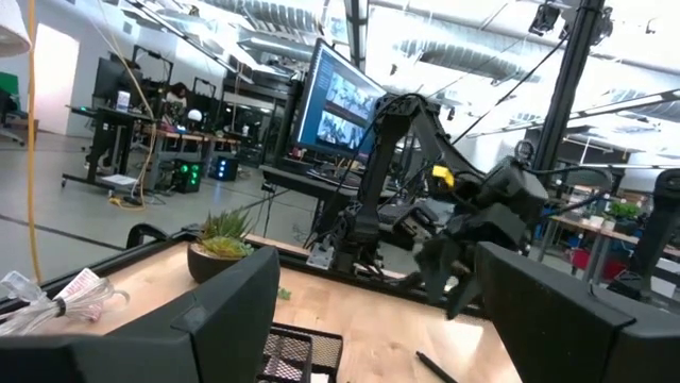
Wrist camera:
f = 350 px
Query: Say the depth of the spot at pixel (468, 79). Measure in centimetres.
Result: 481.9 centimetres
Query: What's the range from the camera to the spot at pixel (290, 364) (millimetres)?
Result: 419 millimetres
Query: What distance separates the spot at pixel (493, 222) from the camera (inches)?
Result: 15.5 inches
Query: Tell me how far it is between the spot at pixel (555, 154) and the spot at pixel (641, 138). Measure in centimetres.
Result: 549.5 centimetres
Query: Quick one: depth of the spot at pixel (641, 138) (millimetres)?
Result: 4729 millimetres
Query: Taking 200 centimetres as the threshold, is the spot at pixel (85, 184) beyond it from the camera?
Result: Yes
